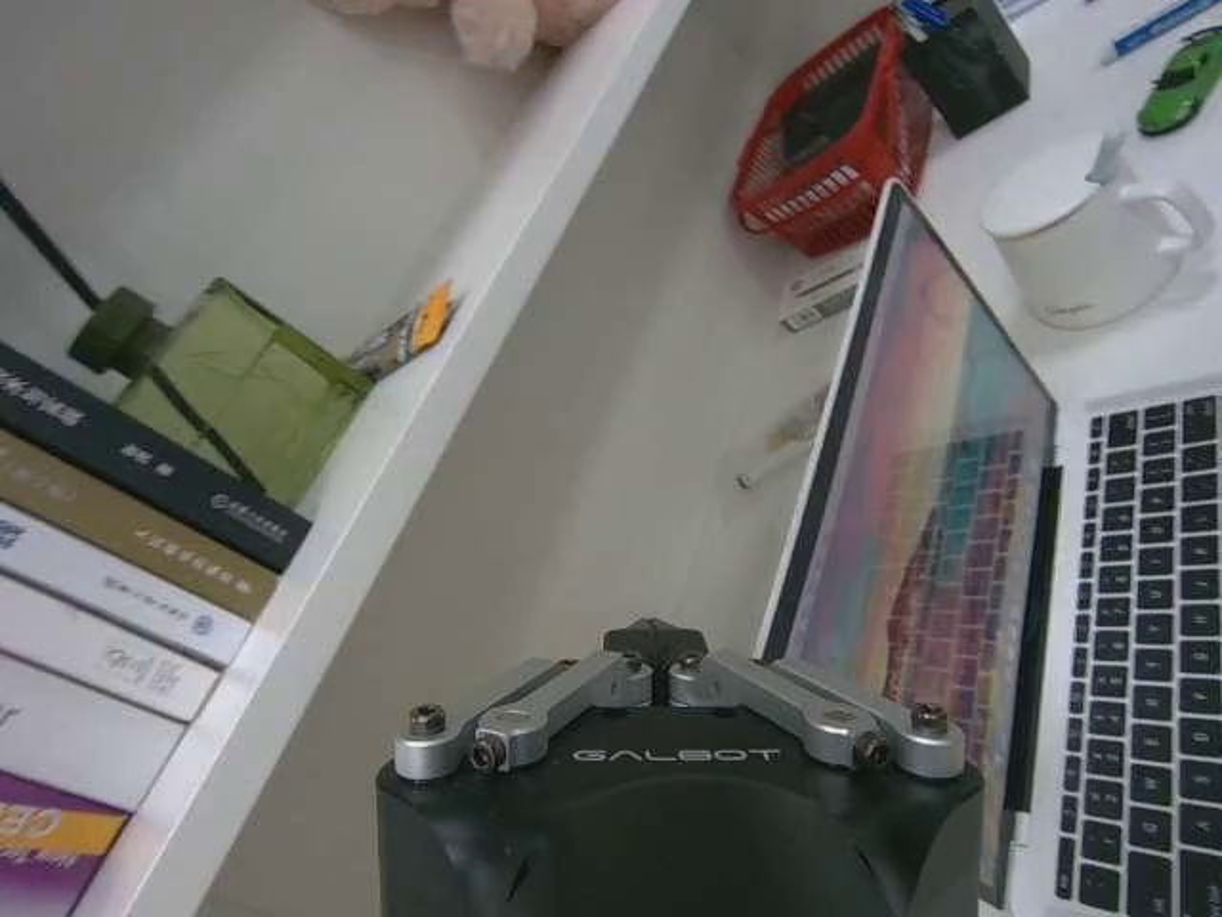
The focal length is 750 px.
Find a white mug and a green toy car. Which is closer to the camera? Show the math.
White mug: pixel (1089, 230), depth: about 45.6 cm
Green toy car: pixel (1184, 81), depth: about 55.4 cm
Depths: 45.6 < 55.4
Answer: white mug
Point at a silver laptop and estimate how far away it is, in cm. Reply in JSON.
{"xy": [936, 497], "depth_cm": 35.9}
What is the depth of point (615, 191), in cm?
72.2
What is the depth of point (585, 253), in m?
0.682
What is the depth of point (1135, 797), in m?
0.334
